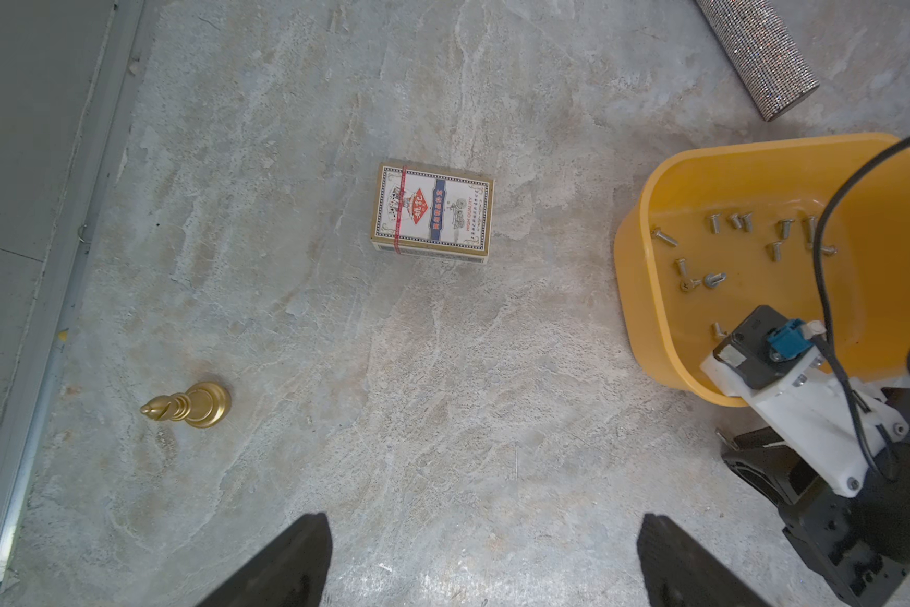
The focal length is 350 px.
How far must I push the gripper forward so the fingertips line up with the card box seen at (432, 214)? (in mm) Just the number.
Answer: 204
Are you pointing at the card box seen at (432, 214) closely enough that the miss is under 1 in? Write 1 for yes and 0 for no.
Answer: 0
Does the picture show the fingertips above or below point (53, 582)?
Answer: above
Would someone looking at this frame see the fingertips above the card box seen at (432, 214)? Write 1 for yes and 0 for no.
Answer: 0
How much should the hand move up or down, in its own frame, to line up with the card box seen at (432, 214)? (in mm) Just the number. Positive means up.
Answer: 41
